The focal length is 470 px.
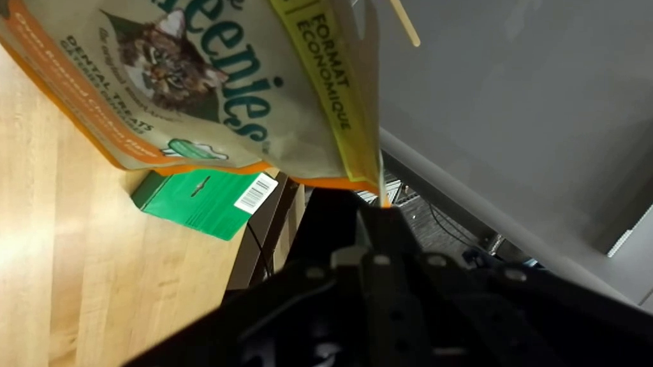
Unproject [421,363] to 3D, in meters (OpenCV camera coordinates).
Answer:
(0.017, 0.032, 0.083)

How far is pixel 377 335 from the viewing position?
90 mm

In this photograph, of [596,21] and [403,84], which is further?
[403,84]

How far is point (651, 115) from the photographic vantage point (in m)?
1.043

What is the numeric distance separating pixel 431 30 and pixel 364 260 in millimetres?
1360

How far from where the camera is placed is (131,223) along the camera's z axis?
40.5cm

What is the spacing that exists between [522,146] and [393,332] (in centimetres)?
113.8

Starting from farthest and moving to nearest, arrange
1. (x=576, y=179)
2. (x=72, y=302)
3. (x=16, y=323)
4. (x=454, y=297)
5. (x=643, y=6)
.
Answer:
(x=643, y=6) → (x=576, y=179) → (x=72, y=302) → (x=16, y=323) → (x=454, y=297)

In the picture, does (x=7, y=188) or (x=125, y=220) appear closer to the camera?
(x=7, y=188)

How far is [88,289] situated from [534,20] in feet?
4.046

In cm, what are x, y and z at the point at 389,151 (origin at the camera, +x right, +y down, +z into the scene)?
(17.2, -8.6, 129.4)

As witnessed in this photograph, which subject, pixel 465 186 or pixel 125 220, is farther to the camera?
pixel 465 186

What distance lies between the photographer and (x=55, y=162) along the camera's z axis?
0.321 metres

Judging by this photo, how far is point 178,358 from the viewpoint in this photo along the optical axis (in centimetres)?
8.7

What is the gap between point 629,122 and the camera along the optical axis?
1.055m

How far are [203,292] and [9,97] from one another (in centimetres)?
33.7

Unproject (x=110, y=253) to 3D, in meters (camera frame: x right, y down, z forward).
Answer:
(-0.194, 0.063, 0.408)

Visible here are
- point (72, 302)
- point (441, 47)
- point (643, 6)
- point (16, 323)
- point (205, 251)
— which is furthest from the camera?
point (441, 47)

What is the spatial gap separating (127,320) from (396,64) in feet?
3.629

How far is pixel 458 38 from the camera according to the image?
1.322 m

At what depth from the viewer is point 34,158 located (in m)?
0.307

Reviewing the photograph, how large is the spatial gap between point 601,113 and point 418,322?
1169 mm

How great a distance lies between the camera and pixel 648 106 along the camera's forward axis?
1.051m
